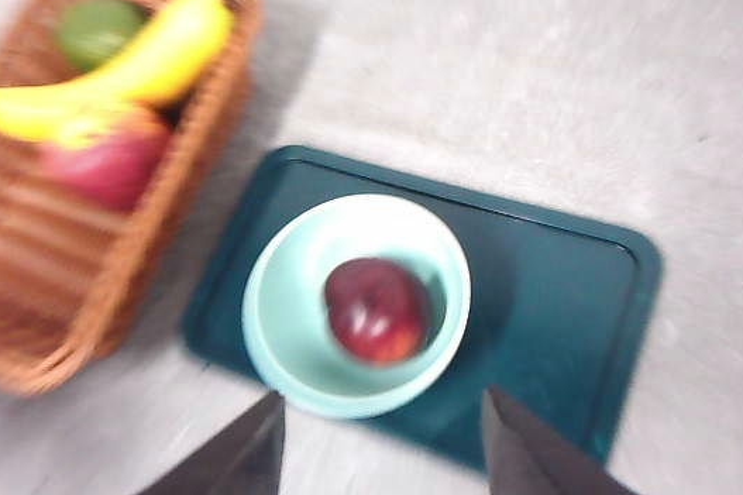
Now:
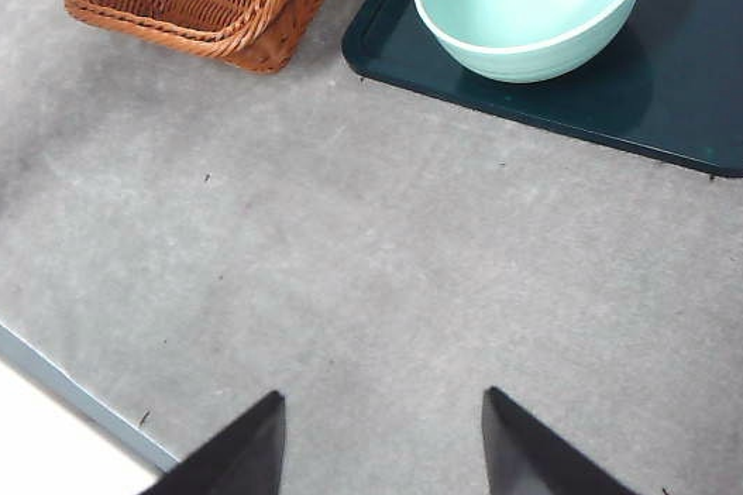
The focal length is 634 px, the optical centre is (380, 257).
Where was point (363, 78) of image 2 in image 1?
[203, 370]
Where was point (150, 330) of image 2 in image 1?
out of view
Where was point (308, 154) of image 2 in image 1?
[149, 464]
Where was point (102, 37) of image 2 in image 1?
out of view
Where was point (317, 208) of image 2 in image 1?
out of view
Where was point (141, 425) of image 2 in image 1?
out of view
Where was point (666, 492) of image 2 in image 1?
out of view
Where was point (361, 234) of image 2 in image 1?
out of view
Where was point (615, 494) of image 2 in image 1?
on the gripper
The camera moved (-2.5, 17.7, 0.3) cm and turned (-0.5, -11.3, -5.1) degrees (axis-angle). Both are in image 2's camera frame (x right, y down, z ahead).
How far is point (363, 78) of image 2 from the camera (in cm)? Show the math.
Match in image 1: (203, 370)
Lens distortion: small
Without the rotation = (203, 370) rotated by (0.5, 11.3, 5.1) degrees = (324, 350)
Disparity in y = 350 - 78 = 272 px
Pixels from centre = 350 - 257 = 93 px
Depth = (focal length * move down - pixels from centre * move ahead) / disparity = (634 * 17.7 - 93 * 0.3) / 272 = (11221.8 - 27.9) / 272 = 11193.9 / 272 = 41.2 cm
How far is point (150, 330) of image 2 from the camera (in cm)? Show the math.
Match in image 1: out of view, so can't triangulate
Depth by eye ≈ 39.0 cm
